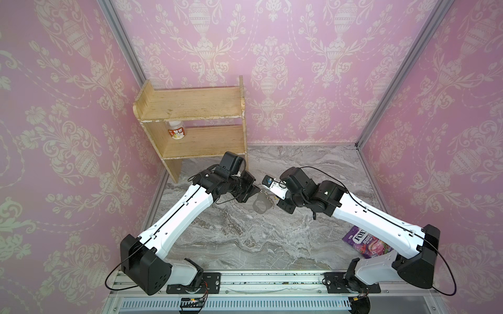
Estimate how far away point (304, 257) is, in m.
0.81
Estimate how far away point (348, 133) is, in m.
1.21
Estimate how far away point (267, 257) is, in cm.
80.8
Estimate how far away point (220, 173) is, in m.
0.58
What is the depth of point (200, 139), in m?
0.97
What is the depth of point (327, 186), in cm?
51.3
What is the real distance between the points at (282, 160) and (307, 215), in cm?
36.3
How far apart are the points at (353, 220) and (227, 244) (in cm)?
55.8
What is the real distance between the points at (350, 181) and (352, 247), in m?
0.36
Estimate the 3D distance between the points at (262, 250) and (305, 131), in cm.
73.3
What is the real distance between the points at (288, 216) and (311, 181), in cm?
42.4
